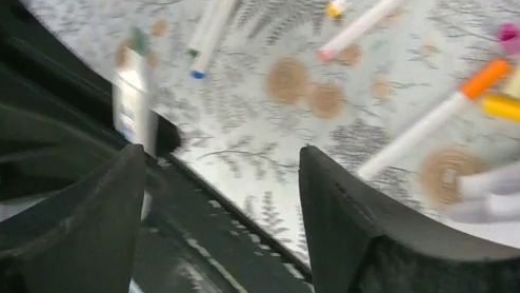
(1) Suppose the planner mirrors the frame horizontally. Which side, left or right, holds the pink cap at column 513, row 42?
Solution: left
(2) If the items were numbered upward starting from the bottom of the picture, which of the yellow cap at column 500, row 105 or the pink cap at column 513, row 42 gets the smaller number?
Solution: the yellow cap
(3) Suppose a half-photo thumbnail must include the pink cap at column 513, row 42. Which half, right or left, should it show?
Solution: right
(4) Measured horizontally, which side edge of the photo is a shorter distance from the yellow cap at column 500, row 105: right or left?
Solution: right
